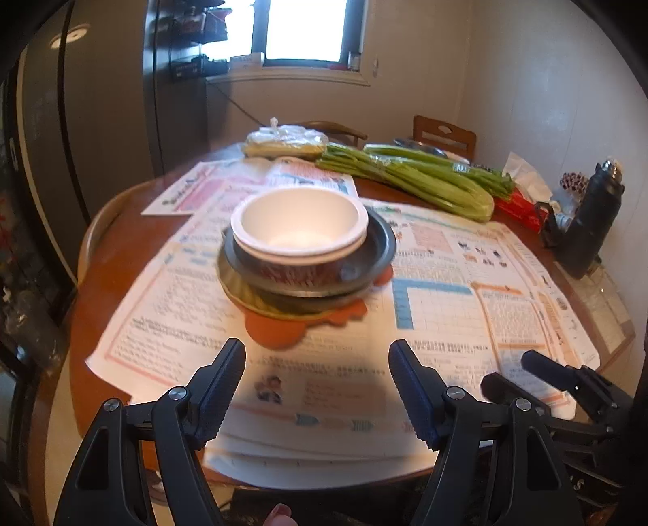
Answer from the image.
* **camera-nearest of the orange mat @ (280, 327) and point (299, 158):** The orange mat @ (280, 327).
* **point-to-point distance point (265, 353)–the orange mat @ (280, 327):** 3.0 cm.
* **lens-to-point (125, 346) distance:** 17.5 cm.
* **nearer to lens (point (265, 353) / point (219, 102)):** Point (265, 353).
